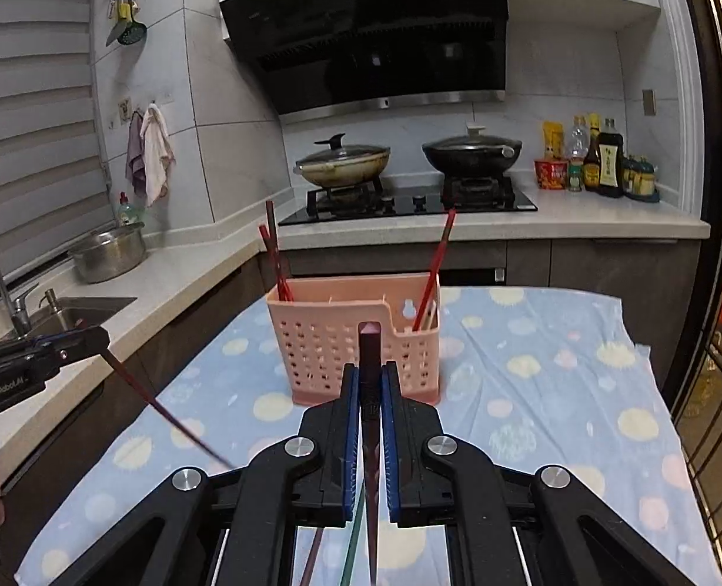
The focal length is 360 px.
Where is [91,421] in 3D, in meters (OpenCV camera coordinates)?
(-0.451, 0.215, 0.459)

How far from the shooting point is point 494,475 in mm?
66

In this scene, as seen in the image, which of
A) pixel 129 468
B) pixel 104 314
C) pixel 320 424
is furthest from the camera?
pixel 104 314

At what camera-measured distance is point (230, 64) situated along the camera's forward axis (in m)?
1.02

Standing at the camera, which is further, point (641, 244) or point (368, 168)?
point (368, 168)

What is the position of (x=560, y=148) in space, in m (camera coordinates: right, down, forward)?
(0.761, -0.552, 1.172)

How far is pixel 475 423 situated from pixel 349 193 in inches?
37.92

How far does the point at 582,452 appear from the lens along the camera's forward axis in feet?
0.99

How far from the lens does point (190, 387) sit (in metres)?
0.49

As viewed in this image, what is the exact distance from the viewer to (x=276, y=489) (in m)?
0.06

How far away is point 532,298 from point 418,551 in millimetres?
472

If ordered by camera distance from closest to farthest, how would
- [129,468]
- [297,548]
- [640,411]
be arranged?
[297,548], [640,411], [129,468]

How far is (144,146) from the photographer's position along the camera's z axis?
90.6 centimetres

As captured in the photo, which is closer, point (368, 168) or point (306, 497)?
point (306, 497)

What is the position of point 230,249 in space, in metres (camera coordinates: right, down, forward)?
(-0.355, -0.116, 0.941)

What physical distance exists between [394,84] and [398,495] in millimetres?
1371

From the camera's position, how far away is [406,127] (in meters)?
1.31

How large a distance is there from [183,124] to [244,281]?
0.51 metres

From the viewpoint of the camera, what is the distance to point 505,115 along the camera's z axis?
120.2cm

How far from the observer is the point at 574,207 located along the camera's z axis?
35.22 inches

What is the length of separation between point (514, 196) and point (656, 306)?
1.839 feet

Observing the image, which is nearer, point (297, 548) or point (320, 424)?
point (320, 424)

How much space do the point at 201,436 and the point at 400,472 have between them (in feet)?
1.35
